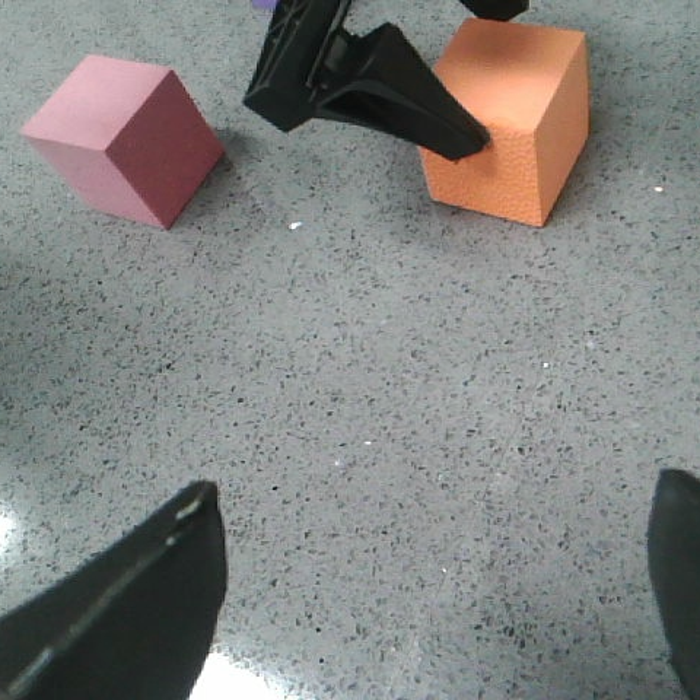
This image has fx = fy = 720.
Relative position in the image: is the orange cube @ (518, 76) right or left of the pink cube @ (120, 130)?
Right
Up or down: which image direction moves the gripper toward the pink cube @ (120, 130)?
Up
